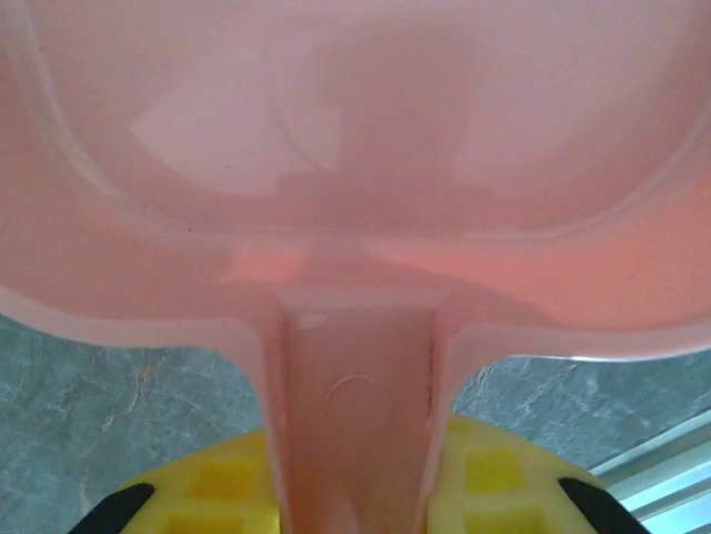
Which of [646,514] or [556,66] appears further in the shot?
[646,514]

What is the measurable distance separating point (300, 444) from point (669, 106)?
8.3 centimetres

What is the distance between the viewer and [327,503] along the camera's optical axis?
0.222 feet

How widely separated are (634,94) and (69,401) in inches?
10.64

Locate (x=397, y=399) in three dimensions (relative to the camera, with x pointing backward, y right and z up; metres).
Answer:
(-0.062, 0.007, -0.019)

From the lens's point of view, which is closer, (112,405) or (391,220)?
(391,220)

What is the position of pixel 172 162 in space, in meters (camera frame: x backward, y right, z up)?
(-0.083, -0.034, 0.020)

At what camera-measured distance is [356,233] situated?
8.3 centimetres

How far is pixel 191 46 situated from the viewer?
0.250 feet

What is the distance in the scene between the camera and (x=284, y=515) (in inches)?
2.42

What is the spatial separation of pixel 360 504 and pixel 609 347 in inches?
1.69

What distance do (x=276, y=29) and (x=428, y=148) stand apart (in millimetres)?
34

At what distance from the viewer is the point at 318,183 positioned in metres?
0.082

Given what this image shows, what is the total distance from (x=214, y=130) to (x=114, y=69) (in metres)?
0.020

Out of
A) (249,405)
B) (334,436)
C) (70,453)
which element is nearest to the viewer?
(334,436)

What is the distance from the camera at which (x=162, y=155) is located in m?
0.083

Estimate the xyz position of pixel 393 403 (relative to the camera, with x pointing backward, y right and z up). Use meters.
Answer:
(-0.062, 0.006, -0.019)

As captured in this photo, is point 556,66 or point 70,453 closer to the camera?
point 556,66

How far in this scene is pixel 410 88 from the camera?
77 mm

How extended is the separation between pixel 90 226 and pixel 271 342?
4.4 cm

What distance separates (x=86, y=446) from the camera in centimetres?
24.0

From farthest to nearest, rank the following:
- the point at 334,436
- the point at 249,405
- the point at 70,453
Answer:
the point at 70,453
the point at 249,405
the point at 334,436

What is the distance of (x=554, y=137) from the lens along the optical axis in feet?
0.256
